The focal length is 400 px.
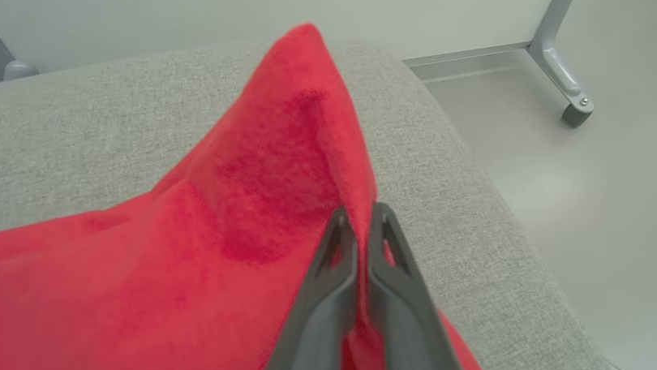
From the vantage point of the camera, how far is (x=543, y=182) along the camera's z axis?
628mm

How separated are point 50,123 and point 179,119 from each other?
0.269 ft

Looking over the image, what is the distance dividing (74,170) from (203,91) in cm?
10.1

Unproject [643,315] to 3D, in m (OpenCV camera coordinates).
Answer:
(0.414, 0.172, 0.499)

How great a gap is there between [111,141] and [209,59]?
10.5 centimetres

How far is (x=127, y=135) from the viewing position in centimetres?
26.6

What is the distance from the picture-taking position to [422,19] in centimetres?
64.5

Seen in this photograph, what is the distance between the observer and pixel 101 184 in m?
0.241

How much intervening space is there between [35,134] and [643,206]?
0.765m

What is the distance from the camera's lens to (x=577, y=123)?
2.328ft

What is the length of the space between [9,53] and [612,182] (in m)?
0.890

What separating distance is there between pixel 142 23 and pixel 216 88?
0.311 m

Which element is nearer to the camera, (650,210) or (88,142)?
(88,142)

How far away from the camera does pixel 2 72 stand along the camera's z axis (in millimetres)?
522

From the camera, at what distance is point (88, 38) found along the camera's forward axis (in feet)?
1.721

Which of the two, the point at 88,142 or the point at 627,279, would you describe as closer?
the point at 88,142

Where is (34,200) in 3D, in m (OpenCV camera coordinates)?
(-0.168, 0.009, 0.232)

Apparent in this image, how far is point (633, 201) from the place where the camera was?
0.604 meters

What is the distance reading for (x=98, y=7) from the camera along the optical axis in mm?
499

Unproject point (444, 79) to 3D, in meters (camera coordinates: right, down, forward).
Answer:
(0.236, -0.214, 0.802)
